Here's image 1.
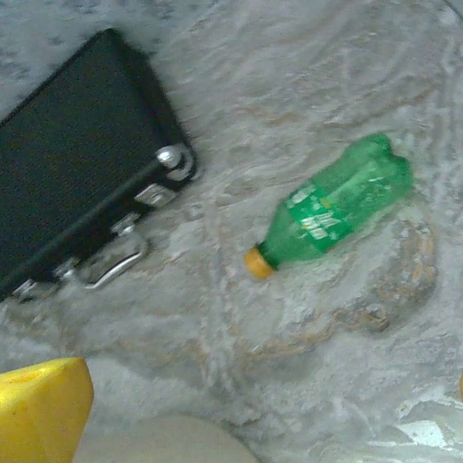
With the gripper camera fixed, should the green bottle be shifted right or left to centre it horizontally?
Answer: Left.
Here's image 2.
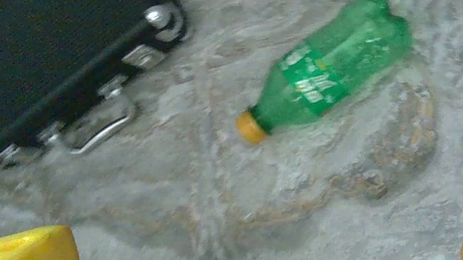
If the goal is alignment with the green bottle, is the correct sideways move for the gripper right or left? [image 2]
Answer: Right.
